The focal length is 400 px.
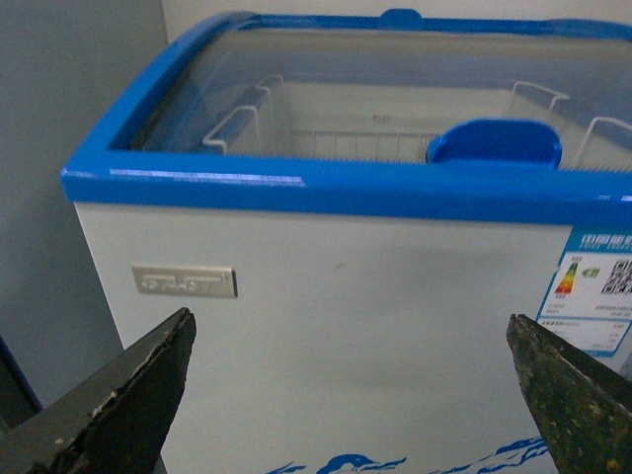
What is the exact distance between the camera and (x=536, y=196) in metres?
0.218

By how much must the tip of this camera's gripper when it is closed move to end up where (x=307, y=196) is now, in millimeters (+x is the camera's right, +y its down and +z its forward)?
(-14, -48, 124)

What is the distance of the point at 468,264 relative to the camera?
0.819ft

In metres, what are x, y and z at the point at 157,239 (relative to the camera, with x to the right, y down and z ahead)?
(-0.104, -0.002, 0.258)

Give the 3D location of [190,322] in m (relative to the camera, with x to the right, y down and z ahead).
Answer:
(-0.031, 0.020, 0.097)

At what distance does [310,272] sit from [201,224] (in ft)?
0.249

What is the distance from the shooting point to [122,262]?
0.880 feet

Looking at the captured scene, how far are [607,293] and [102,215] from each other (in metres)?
0.334

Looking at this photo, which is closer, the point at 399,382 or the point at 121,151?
the point at 121,151

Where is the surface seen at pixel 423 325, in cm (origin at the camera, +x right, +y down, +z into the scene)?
(7.5, 5.7, 27.3)

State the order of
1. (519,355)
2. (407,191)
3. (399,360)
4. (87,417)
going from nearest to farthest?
(87,417) < (519,355) < (407,191) < (399,360)

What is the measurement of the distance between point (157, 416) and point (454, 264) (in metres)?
0.208

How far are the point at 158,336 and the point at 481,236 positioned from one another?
20.6 cm

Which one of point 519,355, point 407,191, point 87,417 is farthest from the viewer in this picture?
point 407,191

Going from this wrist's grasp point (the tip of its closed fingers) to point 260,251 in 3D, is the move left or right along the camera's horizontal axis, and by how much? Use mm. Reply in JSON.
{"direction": "left", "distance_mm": 45}

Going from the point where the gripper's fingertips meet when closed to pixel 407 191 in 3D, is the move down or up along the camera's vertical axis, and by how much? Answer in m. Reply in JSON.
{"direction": "up", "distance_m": 0.050}

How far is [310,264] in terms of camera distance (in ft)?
0.840

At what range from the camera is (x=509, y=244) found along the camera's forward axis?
0.793 feet

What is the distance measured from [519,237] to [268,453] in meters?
0.292

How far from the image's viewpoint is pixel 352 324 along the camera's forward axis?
0.277 metres

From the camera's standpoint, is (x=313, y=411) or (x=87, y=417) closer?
(x=87, y=417)

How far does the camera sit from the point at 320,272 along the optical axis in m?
0.258

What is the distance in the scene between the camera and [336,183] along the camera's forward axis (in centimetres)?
22.4

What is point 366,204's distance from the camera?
0.228 meters

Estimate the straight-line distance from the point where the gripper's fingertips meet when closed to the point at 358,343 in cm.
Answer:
19.2

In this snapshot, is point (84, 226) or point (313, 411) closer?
point (84, 226)

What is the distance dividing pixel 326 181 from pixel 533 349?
154 mm
